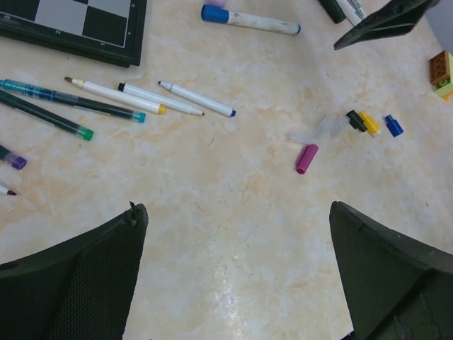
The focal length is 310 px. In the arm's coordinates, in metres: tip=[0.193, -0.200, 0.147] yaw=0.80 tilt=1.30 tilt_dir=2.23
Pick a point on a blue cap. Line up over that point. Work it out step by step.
Blue cap: pixel (214, 14)
Spot straight below the gripper: (170, 248)
Offset right in the picture ≈ 0.022 m
Offset up in the picture ≈ 0.268 m
Picture right, in the arm's axes = (cos(yaw), sin(yaw)) = (cos(0.80), sin(0.80)) = (0.697, 0.717)
Picture up, in the arm's axes = (-sin(yaw), cos(yaw)) = (-0.717, 0.697)
Move = offset right × picture right + offset up × picture up = 0.022 × (0.697, 0.717) + 0.268 × (-0.717, 0.697) = (-0.177, 0.203) m
Goal = tip + move = (0.193, -0.200) + (-0.177, 0.203) = (0.016, 0.003) m
Length of the move = √((-0.177)² + 0.203²) = 0.269 m
Already lined up (within 0.02 m)? 0.269 ≥ 0.02, so no
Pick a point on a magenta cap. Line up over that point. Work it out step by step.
Magenta cap: pixel (309, 151)
Spot straight below the gripper: (170, 248)
Offset right in the picture ≈ 0.150 m
Offset up in the picture ≈ 0.119 m
Picture right, in the arm's axes = (cos(yaw), sin(yaw)) = (cos(0.80), sin(0.80)) = (0.697, 0.717)
Picture up, in the arm's axes = (-sin(yaw), cos(yaw)) = (-0.717, 0.697)
Move = offset right × picture right + offset up × picture up = 0.150 × (0.697, 0.717) + 0.119 × (-0.717, 0.697) = (0.019, 0.190) m
Goal = tip + move = (0.193, -0.200) + (0.019, 0.190) = (0.212, -0.010) m
Length of the move = √(0.019² + 0.190²) = 0.191 m
Already lined up (within 0.02 m)? 0.191 ≥ 0.02, so no
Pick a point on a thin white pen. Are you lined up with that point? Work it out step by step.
Thin white pen: pixel (136, 102)
Spot straight below the gripper: (170, 248)
Offset right in the picture ≈ -0.046 m
Offset up in the picture ≈ 0.129 m
Picture right, in the arm's axes = (cos(yaw), sin(yaw)) = (cos(0.80), sin(0.80)) = (0.697, 0.717)
Picture up, in the arm's axes = (-sin(yaw), cos(yaw)) = (-0.717, 0.697)
Move = offset right × picture right + offset up × picture up = -0.046 × (0.697, 0.717) + 0.129 × (-0.717, 0.697) = (-0.125, 0.057) m
Goal = tip + move = (0.193, -0.200) + (-0.125, 0.057) = (0.068, -0.143) m
Length of the move = √((-0.125)² + 0.057²) = 0.137 m
Lined up (within 0.02 m)? 0.137 ≥ 0.02, so no
